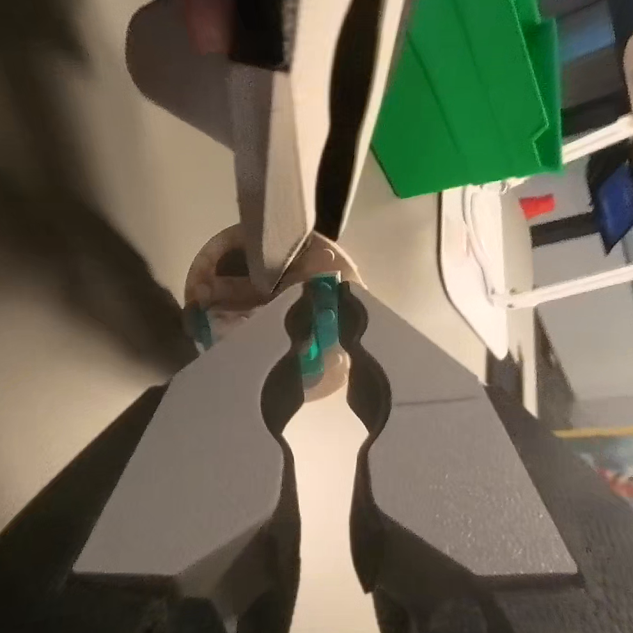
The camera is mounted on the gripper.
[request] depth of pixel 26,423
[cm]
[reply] about 13.0 centimetres
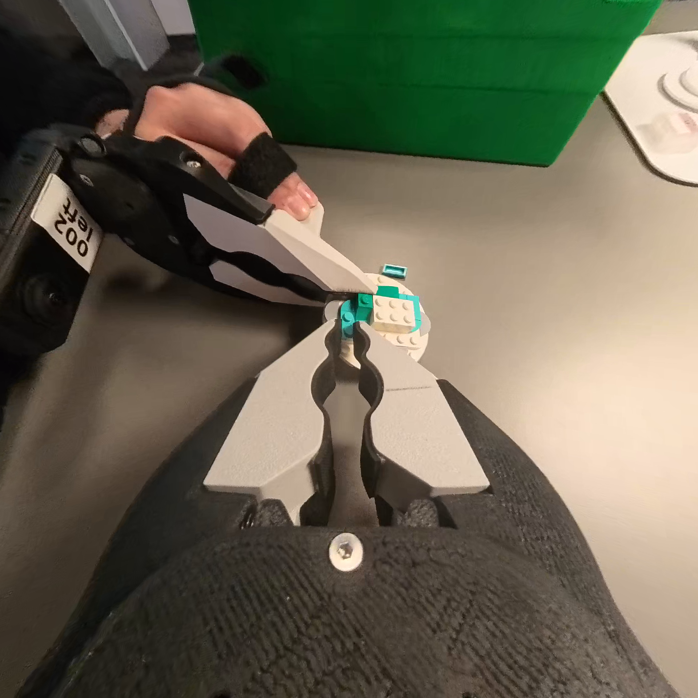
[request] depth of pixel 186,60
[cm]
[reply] about 217.3 centimetres
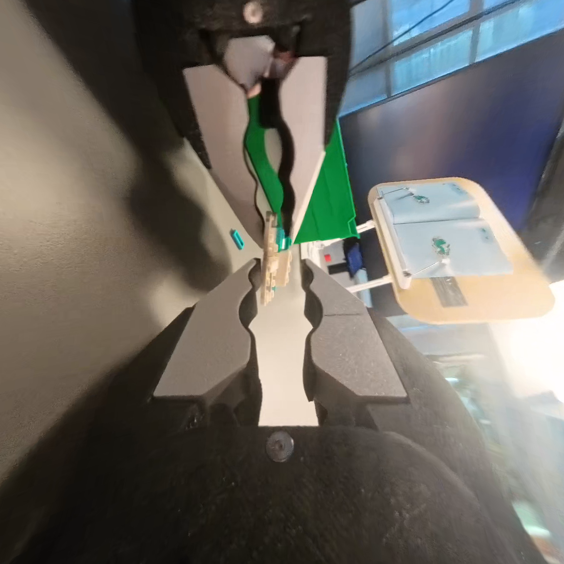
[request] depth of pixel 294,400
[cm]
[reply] about 26.0 centimetres
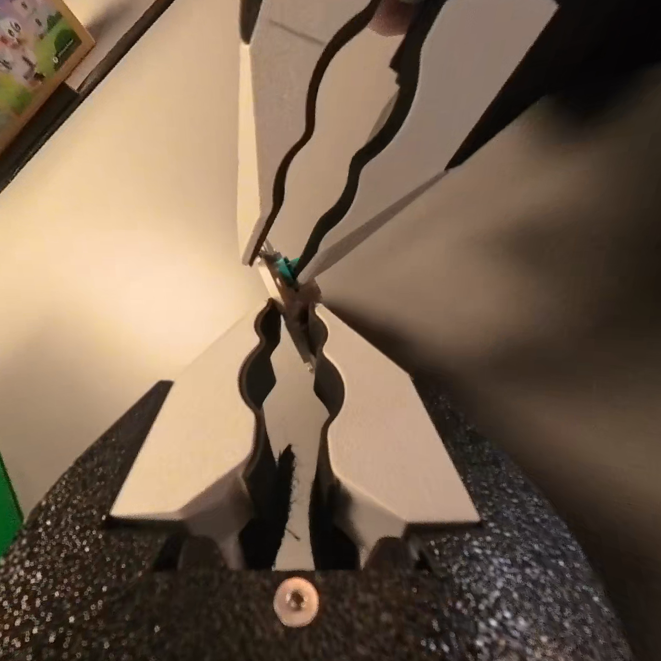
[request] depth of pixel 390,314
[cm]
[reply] about 18.6 centimetres
